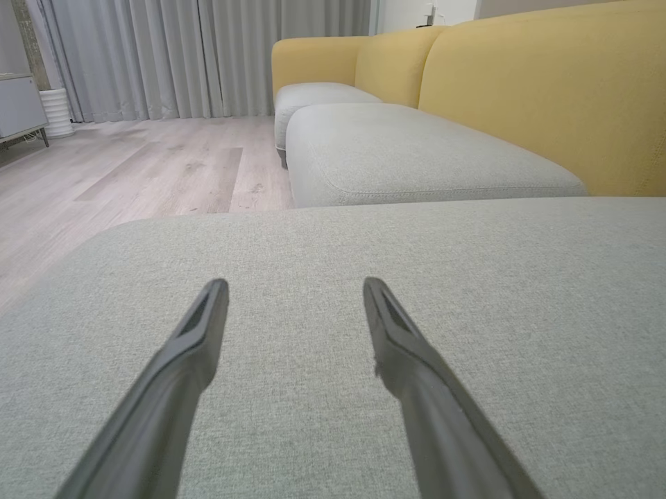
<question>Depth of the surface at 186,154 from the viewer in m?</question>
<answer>2.14 m</answer>
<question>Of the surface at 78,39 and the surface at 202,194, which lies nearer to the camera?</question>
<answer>The surface at 202,194</answer>
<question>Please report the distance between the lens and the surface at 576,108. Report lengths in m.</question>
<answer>0.82 m</answer>
